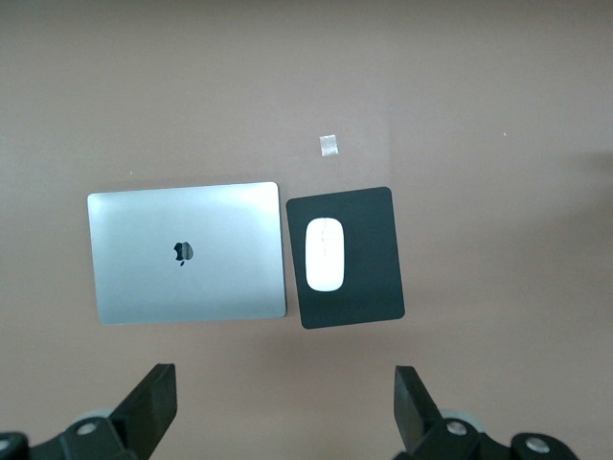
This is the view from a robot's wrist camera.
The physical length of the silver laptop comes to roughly 30 cm.
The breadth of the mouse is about 6 cm.
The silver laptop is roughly 21 cm across.
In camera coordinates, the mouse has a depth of 57 cm.
